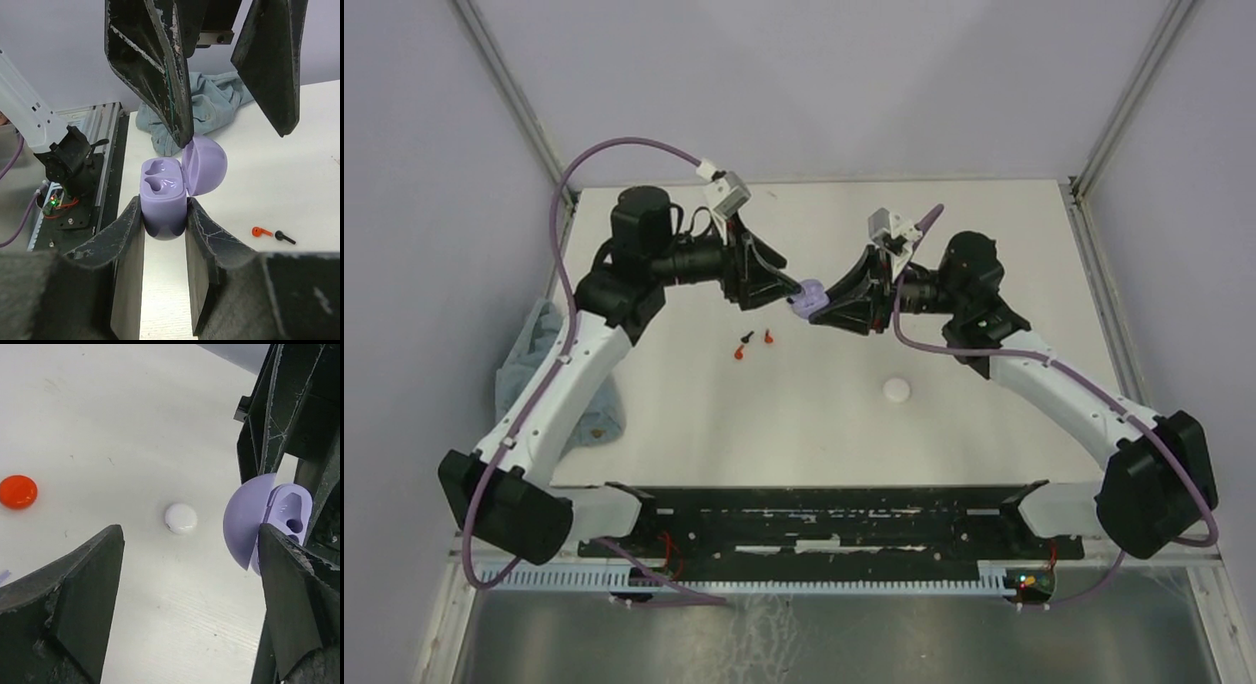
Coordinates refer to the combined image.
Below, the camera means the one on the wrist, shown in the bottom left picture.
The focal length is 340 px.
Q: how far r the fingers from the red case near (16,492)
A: The gap is 377 millimetres.
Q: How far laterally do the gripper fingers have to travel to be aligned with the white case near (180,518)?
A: 16 millimetres left.
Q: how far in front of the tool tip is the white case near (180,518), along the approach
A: 204 millimetres more.
